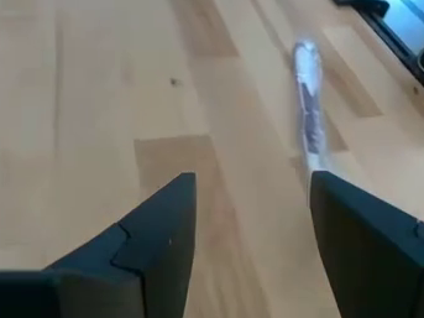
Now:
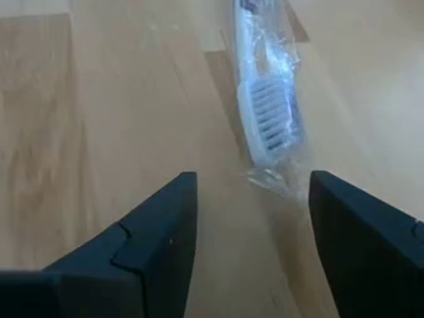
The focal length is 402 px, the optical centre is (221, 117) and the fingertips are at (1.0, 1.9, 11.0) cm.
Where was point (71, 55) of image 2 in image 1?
[215, 159]
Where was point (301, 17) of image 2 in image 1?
[342, 135]
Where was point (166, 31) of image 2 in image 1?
[265, 144]
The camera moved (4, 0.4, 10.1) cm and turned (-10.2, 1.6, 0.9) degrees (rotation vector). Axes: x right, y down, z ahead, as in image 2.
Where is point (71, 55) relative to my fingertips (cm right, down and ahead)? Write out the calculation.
In image 1: (215, 159)
Lens distortion: small
Without the rotation = (215, 159) rotated by (10.2, -1.6, -0.9) degrees = (204, 87)
Parallax in x = 204 − 71 = 133 px
Pixels from centre = 204 − 221 = -17 px
Depth = (focal length × move right − pixels from centre × move ahead) / parallax = (402 × 4 − (-17) × 10.1) / 133 = (1608 − (-171.7)) / 133 = 1779.7 / 133 = 13.4 cm
Right of the camera = (x − centre x) × depth / focal length = (71 − 221) × 13.4 / 402 = -5.0 cm
Down from the camera = (y − centre y) × depth / focal length = (55 − 117) × 13.4 / 402 = -2.1 cm
From the fingertips = (right, down, depth) − fingertips = (-5.0, -2.1, 13.4) − (1.0, 1.9, 11.0) = (-6.0, -4.0, 2.4) cm
Between the fingers? no
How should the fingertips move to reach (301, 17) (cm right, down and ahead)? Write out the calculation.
In image 1: (342, 135)
Lens distortion: small
Without the rotation = (342, 135) rotated by (10.2, -1.6, -0.9) degrees = (330, 61)
Parallax in y = 61 − 17 = 44 px
Pixels from centre = 61 − 117 = -56 px
Depth = (focal length × move down − pixels from centre × move ahead) / parallax = (402 × 0.4 − (-56) × 10.1) / 44 = (160.8 − (-565.6)) / 44 = 726.4 / 44 = 16.5 cm
Right of the camera = (x − centre x) × depth / focal length = (301 − 221) × 16.5 / 402 = 3.3 cm
Down from the camera = (y − centre y) × depth / focal length = (17 − 117) × 16.5 / 402 = -4.1 cm
From the fingertips = (right, down, depth) − fingertips = (3.3, -4.1, 16.5) − (1.0, 1.9, 11.0) = (2.3, -6.0, 5.5) cm
Between the fingers? no
